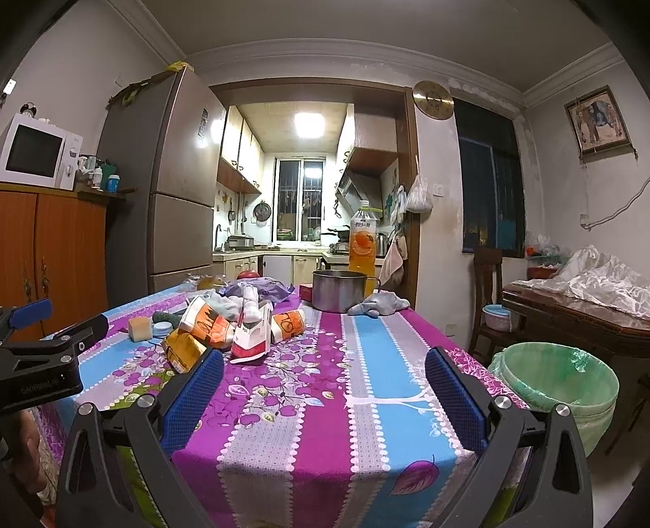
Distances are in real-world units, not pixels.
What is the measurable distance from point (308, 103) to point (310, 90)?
2.274ft

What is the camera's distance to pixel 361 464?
0.485 ft

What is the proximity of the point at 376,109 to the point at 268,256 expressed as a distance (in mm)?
2263

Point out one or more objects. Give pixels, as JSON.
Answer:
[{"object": "green-lined round bin", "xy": [556, 385]}]

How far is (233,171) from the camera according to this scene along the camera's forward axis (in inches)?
92.77

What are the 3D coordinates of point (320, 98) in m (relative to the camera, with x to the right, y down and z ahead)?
(-0.029, -1.440, 1.627)

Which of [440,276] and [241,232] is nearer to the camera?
[440,276]

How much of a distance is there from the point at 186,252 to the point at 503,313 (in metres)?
1.835

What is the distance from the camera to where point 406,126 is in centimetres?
150.2

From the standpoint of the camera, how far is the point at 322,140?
10.081 feet

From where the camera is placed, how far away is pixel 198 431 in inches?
6.51

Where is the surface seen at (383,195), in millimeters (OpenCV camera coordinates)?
(594, -827, 2385)

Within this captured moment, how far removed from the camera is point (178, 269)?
1.058 m

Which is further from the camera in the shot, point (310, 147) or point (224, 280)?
point (310, 147)

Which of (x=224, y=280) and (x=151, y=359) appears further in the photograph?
(x=224, y=280)

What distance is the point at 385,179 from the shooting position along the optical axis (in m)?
2.250

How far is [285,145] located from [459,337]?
3.273 metres

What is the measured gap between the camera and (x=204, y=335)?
308 mm
